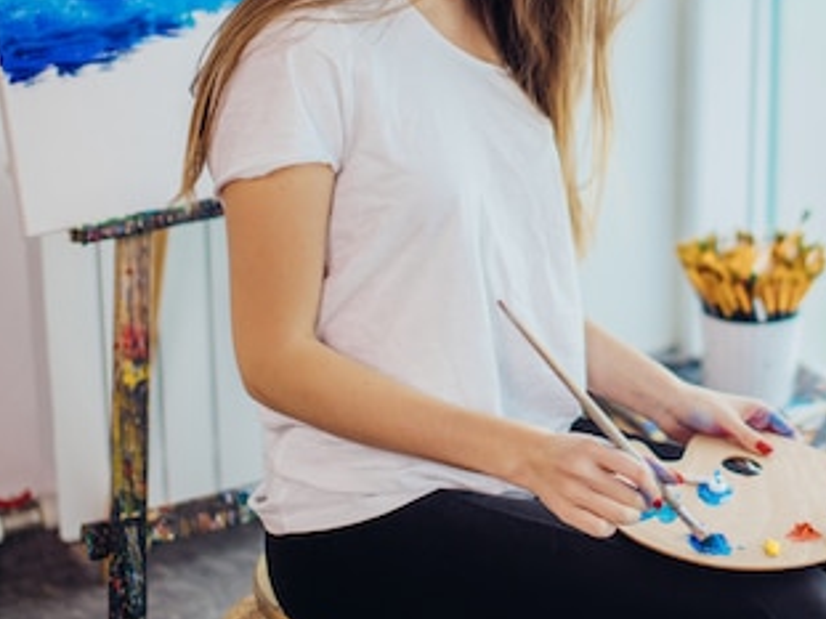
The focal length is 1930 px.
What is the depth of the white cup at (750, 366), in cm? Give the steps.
Opposite edges: (702, 360), (798, 360)
Physical size ≈ 11.1 cm
Apparent size = 798 − 702 = 96 px
Distance from the camera = focal length × physical size ÷ apparent size = 1930 × 11.1 ÷ 96 = 223.2 cm
